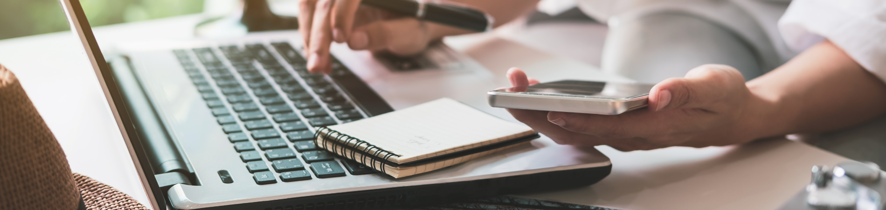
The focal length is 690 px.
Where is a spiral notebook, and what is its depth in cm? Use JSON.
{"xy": [423, 138], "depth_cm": 50.6}
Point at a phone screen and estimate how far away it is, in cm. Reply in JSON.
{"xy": [584, 89], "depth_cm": 48.7}
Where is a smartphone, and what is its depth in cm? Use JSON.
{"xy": [573, 97], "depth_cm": 43.3}
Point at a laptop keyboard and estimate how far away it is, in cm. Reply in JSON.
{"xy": [272, 108], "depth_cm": 61.1}
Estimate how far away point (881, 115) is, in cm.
69.4
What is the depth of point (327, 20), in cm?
75.8
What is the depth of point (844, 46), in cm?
65.3
